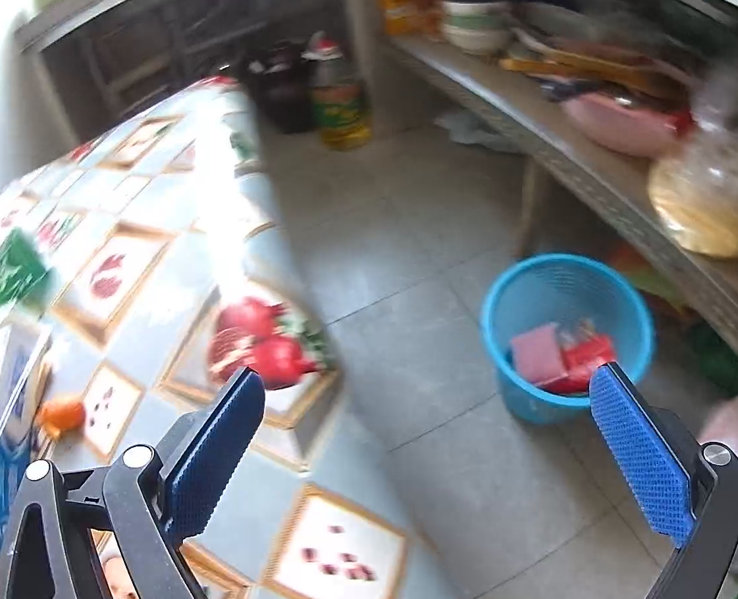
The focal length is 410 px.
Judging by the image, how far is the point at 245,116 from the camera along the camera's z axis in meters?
0.540

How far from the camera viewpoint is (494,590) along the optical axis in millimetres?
490

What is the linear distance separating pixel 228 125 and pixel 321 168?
0.703 m

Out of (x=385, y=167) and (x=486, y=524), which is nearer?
(x=486, y=524)

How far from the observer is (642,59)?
1.530 ft

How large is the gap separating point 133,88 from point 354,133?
1026mm

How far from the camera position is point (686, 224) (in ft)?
1.195

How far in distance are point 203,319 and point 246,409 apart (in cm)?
19.7

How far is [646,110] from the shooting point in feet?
1.265

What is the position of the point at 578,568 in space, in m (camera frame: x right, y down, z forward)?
(0.307, 0.444, 0.477)

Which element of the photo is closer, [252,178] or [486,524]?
[252,178]

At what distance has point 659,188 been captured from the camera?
40.3 cm

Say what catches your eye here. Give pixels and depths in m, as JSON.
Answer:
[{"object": "blue basket", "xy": [568, 335], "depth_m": 0.626}, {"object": "low shelf", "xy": [582, 170], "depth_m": 0.482}, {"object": "floor", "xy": [418, 256], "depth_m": 0.904}]

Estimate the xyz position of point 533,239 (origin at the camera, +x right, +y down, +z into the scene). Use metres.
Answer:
(0.337, -0.121, 0.777)

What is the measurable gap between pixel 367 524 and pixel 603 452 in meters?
0.572

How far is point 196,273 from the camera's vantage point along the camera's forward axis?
0.310m

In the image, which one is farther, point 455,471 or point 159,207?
point 455,471

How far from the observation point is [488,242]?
89.3 centimetres
